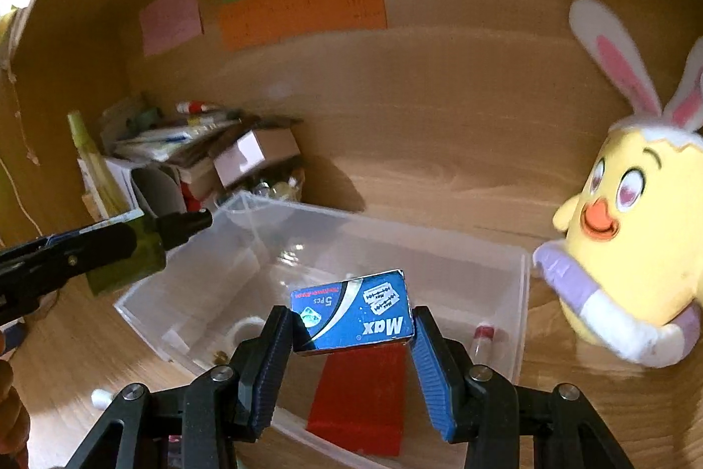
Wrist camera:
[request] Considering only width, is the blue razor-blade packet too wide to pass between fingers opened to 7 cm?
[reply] No.
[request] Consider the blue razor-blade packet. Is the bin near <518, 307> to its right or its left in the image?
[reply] Right.
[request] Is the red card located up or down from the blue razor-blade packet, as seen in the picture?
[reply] Down.
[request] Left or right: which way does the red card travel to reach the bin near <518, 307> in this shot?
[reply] Right.
